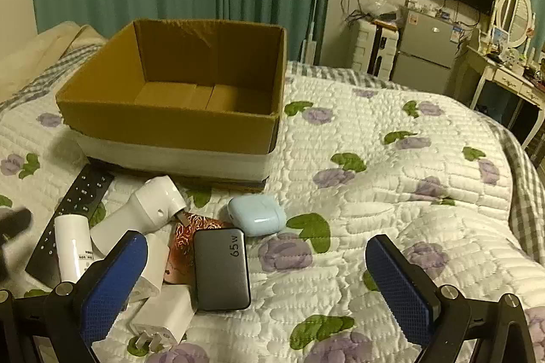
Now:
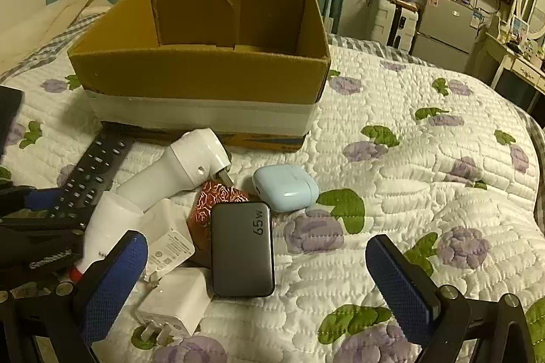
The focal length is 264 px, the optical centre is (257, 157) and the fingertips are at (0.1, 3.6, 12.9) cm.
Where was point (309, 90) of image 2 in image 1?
[262, 142]
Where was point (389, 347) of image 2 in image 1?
[352, 351]
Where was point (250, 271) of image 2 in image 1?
[229, 288]
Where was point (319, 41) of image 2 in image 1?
[278, 92]
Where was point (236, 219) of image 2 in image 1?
[214, 243]
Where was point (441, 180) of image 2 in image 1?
[406, 200]
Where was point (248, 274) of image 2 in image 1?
[227, 290]
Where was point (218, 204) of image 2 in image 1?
[198, 231]
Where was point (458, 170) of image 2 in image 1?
[423, 190]
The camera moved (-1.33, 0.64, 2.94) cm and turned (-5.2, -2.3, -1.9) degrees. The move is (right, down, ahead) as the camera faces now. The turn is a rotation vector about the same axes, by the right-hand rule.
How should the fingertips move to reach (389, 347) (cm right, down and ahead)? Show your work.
Same point in image 1: (352, 351)
Lens distortion: too large to triangulate
Estimated depth ~ 11.2 cm
Right of the camera ~ 7.9 cm
Down from the camera ~ 11.4 cm
Offset = (right, down, depth) - fingertips = (7.9, 11.4, 11.2) - (0.1, 3.6, 12.9) = (7.8, 7.8, -1.7) cm
Would the fingertips close on that exact spot? no
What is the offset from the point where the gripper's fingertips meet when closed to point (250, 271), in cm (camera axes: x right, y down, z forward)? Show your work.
Same point in image 1: (229, 288)
Lens distortion: too large to triangulate
Estimated depth ~ 15.9 cm
Right of the camera ~ -0.5 cm
Down from the camera ~ 7.4 cm
Offset = (right, down, depth) - fingertips = (-0.5, 7.4, 15.9) - (0.1, 3.6, 12.9) = (-0.6, 3.8, 3.0) cm
Would the fingertips close on that exact spot? no
